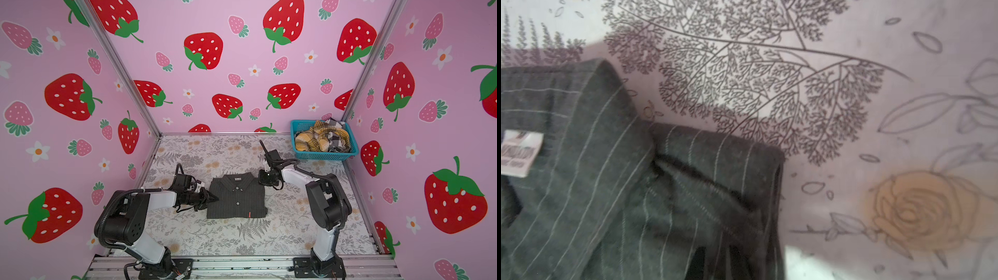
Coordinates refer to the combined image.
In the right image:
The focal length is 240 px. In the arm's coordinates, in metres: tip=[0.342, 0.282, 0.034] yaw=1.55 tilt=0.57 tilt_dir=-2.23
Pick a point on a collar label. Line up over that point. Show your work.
Collar label: at (513, 154)
Going straight down, the gripper lands at: (721, 251)
Gap right in the image: about -0.123 m
Gap up in the image: about 0.029 m
Image right, in the arm's axes = (cos(yaw), sin(yaw)) = (cos(1.55), sin(1.55)) = (0.021, 1.000)
Image up, in the arm's axes = (-sin(yaw), cos(yaw)) = (-1.000, 0.021)
Move = gap right * image right + gap up * image up = -0.123 * (0.021, 1.000) + 0.029 * (-1.000, 0.021) = (-0.032, -0.122) m
New position = tip + move = (0.342, 0.282) + (-0.032, -0.122) = (0.310, 0.160) m
Length of the move = sqrt((-0.032)^2 + (-0.122)^2) = 0.126 m
Lined up to begin with (within 0.02 m)? 0.126 >= 0.02, so no
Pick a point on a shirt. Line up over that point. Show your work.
Shirt: at (600, 213)
Going straight down, the gripper lands at: (721, 251)
Gap right in the image: about -0.058 m
Gap up in the image: about 0.009 m
Image right, in the arm's axes = (cos(yaw), sin(yaw)) = (cos(1.55), sin(1.55)) = (0.021, 1.000)
Image up, in the arm's axes = (-sin(yaw), cos(yaw)) = (-1.000, 0.021)
Move = gap right * image right + gap up * image up = -0.058 * (0.021, 1.000) + 0.009 * (-1.000, 0.021) = (-0.010, -0.058) m
New position = tip + move = (0.342, 0.282) + (-0.010, -0.058) = (0.332, 0.224) m
Length of the move = sqrt((-0.010)^2 + (-0.058)^2) = 0.059 m
Lined up to begin with (within 0.02 m)? 0.059 >= 0.02, so no
